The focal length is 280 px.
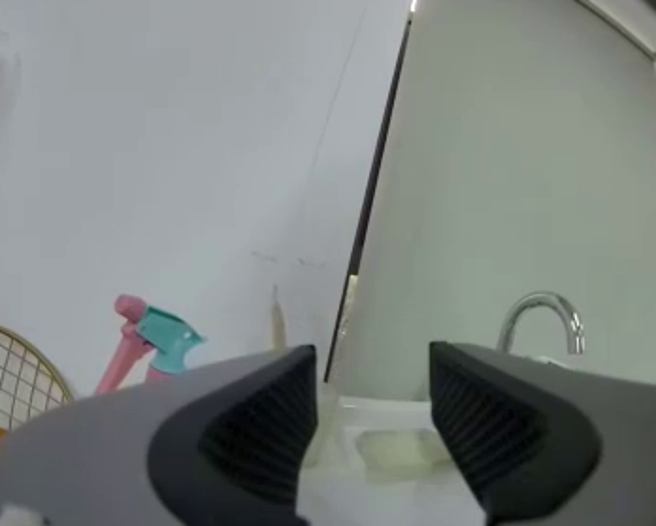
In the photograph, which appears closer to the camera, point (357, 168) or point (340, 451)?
point (340, 451)

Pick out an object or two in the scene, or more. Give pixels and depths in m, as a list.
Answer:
- soap dish [389, 447]: 0.374 m

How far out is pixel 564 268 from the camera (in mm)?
650

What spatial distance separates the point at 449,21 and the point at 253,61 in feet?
2.249

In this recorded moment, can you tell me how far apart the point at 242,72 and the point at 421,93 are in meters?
0.460

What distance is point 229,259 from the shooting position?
44.2cm

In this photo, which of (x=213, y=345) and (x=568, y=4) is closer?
(x=213, y=345)

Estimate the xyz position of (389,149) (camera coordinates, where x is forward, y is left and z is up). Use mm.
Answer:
(622, -142, 267)

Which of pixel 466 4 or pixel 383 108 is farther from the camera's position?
pixel 466 4

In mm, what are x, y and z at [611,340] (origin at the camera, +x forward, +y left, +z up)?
(663, -902, -302)

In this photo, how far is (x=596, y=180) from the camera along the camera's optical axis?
2.199 ft

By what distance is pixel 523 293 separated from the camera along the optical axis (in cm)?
63.6

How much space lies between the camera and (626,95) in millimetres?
706

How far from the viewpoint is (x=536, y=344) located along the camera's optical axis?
638mm

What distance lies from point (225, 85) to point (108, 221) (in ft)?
1.035

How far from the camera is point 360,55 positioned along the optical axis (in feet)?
1.515

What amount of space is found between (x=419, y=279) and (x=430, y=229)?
121 mm

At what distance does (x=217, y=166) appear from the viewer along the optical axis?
44.6 centimetres
